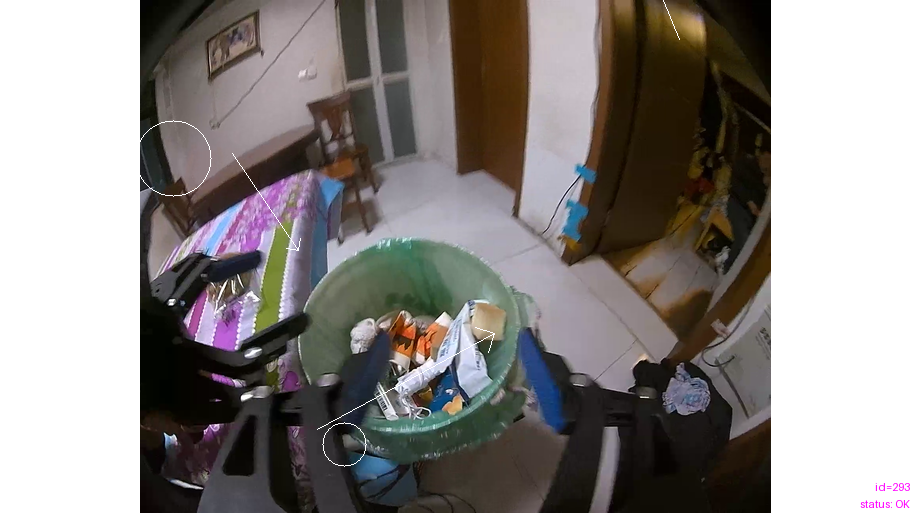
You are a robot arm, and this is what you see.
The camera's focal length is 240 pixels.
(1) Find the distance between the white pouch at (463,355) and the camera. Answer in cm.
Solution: 24.6 centimeters
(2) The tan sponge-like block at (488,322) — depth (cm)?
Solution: 24.7 centimeters
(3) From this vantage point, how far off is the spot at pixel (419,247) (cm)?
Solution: 31.4 centimeters
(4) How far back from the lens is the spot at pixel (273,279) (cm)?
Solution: 25.3 centimeters
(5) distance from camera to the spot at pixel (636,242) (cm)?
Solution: 132.4 centimeters
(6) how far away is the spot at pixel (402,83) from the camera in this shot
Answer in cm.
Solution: 184.7 centimeters
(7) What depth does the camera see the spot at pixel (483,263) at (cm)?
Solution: 27.9 centimeters
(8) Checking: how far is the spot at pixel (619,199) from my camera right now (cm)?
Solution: 102.7 centimeters
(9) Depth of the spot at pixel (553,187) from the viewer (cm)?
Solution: 114.9 centimeters
